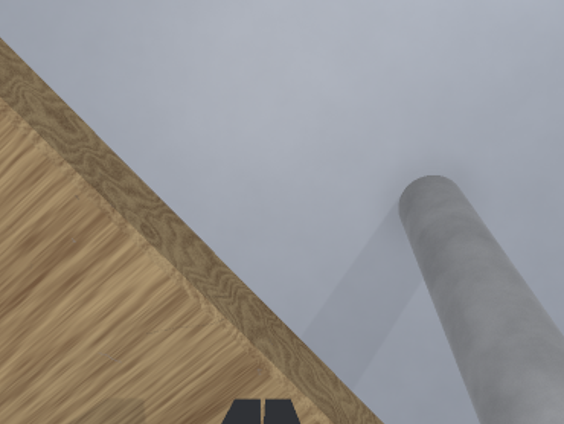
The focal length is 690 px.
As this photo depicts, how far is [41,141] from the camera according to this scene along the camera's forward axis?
0.512 ft

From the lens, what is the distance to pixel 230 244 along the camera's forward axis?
95.7 centimetres

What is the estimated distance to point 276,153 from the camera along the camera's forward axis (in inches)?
35.86

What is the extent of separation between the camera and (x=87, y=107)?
896 millimetres

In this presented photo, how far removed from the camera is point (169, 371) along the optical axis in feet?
0.57

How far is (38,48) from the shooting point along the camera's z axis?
2.861ft

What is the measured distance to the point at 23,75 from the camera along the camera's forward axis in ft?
0.56

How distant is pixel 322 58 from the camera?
0.87 m
